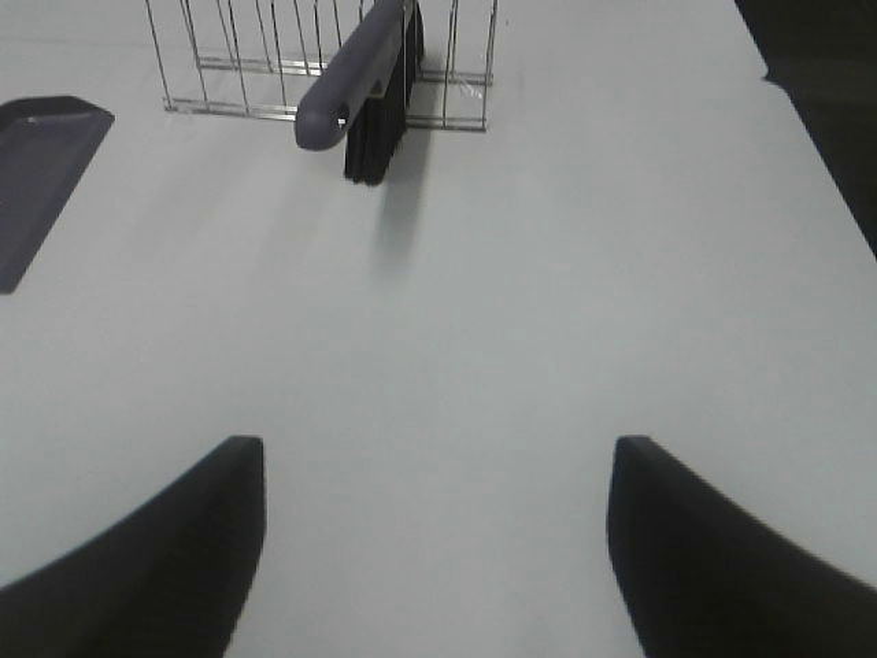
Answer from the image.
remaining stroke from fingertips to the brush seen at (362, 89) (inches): 15
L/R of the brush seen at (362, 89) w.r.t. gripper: left
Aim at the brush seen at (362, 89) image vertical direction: up
